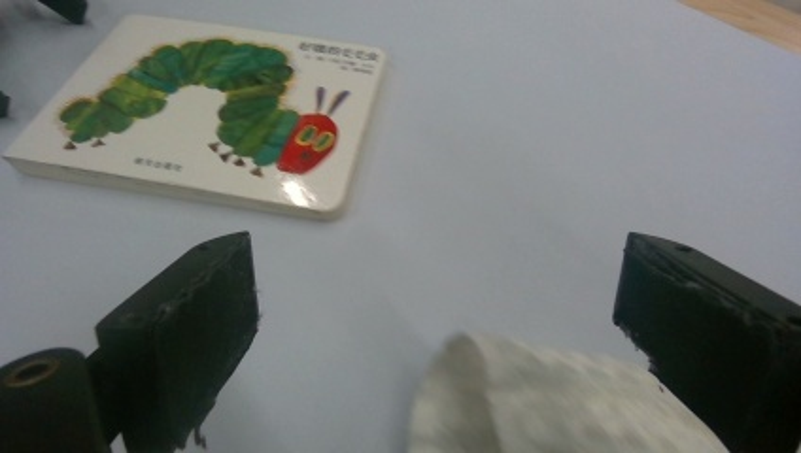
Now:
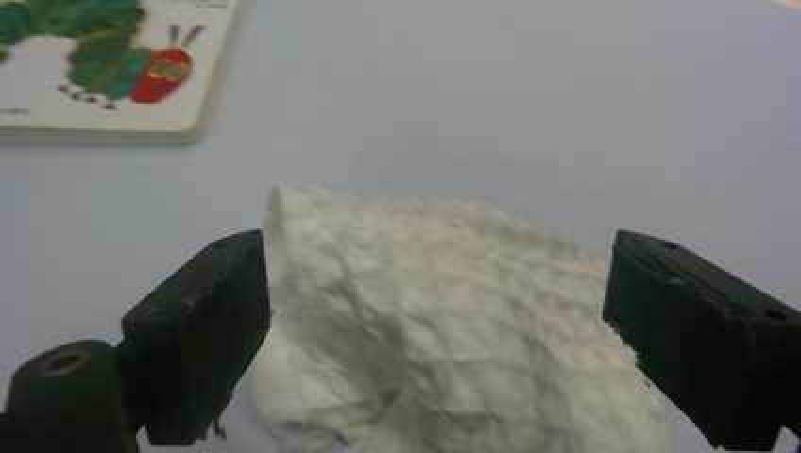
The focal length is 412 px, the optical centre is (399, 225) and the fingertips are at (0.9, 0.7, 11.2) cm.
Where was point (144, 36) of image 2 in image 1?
[291, 97]
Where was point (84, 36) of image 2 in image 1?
[234, 91]
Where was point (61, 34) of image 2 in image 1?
[213, 86]
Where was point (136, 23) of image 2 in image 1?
[284, 81]
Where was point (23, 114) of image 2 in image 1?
[176, 170]
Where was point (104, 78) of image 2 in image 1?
[252, 139]
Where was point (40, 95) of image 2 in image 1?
[192, 151]
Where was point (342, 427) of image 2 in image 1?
out of view
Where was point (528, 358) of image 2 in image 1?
out of view
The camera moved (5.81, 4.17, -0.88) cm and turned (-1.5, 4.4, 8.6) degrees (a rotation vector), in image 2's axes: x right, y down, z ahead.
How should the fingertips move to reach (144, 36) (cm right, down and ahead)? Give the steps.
Match in image 1: (291, 97)
Lens distortion: small
Without the rotation = (291, 97) rotated by (1.5, -4.4, -8.6) degrees = (236, 102)
Parallax in x = 236 - 144 = 92 px
Pixels from centre = 236 - 399 = -163 px
Depth = (focal length * move right - pixels from centre * move ahead) / parallax = (412 * 5.81 - (-163) * (-0.88)) / 92 = (2393.72 - 143.44) / 92 = 2250.28 / 92 = 24.5 cm
Right of the camera ≈ -15.3 cm
Down from the camera ≈ -11.4 cm
Offset = (right, down, depth) - fingertips = (-15.3, -11.4, 24.5) - (0.9, 0.7, 11.2) = (-16.2, -12.1, 13.3) cm
Between the fingers? no
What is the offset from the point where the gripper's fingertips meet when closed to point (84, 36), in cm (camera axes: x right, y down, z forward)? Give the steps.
Match in image 1: (234, 91)
Lens distortion: small
Without the rotation = (234, 91) rotated by (1.5, -4.4, -8.6) degrees = (174, 104)
Parallax in x = 174 - 84 = 90 px
Pixels from centre = 174 - 399 = -225 px
Depth = (focal length * move right - pixels from centre * move ahead) / parallax = (412 * 5.81 - (-225) * (-0.88)) / 90 = (2393.72 - 198) / 90 = 2195.72 / 90 = 24.4 cm
Right of the camera ≈ -18.9 cm
Down from the camera ≈ -11.3 cm
Offset = (right, down, depth) - fingertips = (-18.9, -11.3, 24.4) - (0.9, 0.7, 11.2) = (-19.8, -12.0, 13.2) cm
Between the fingers? no
